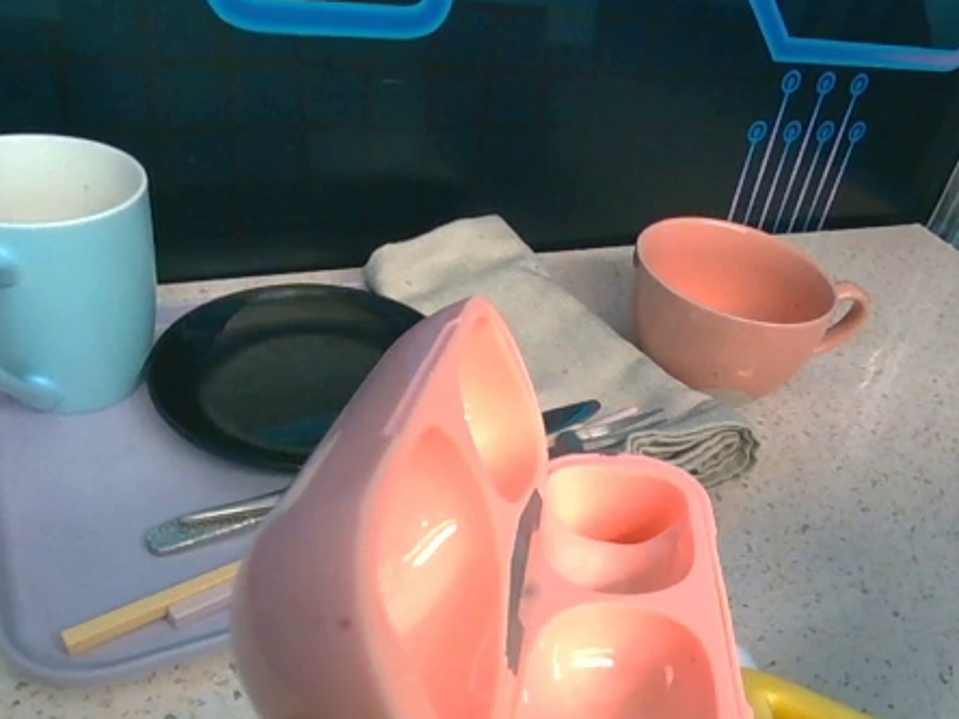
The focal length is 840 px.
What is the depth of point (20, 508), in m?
0.340
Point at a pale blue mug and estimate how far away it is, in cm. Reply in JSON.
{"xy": [39, 242], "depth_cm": 31.8}
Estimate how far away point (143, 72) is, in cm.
41.7
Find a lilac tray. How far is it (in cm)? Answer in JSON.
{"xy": [72, 486], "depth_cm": 35.3}
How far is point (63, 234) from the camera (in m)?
0.320
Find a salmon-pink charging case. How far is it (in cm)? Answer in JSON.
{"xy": [491, 622], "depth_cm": 7.0}
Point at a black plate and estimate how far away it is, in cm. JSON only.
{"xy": [255, 372], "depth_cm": 42.0}
